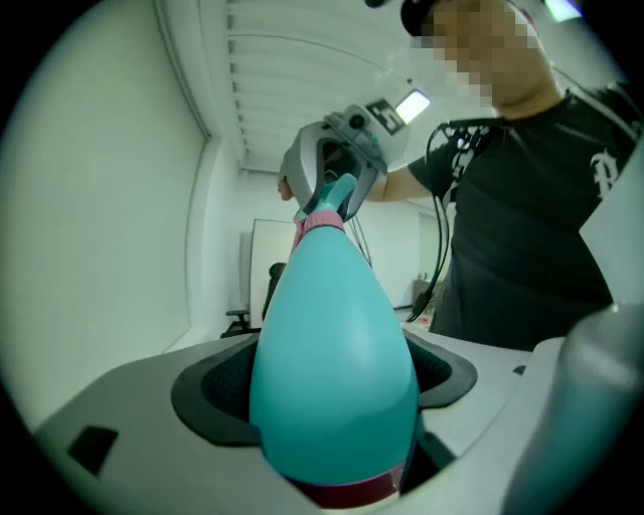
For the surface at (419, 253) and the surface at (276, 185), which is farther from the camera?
the surface at (419, 253)

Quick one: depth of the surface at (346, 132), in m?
about 0.15 metres

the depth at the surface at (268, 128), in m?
about 1.61 metres

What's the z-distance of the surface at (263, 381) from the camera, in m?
about 0.06 metres

